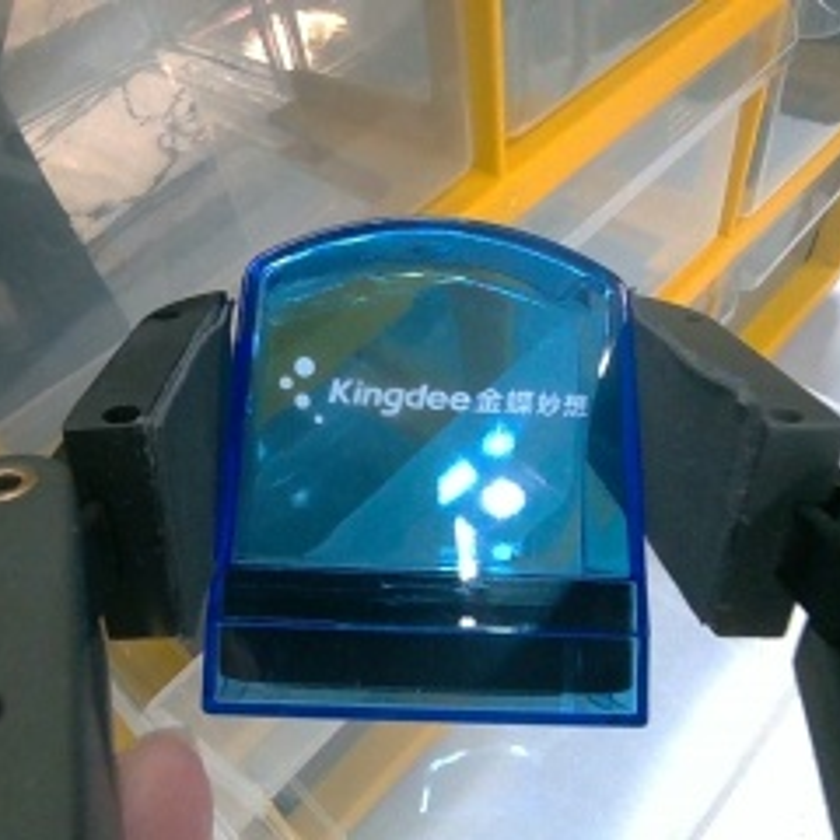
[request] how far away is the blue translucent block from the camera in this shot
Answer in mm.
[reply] approximately 94 mm
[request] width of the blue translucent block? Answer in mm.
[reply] approximately 53 mm
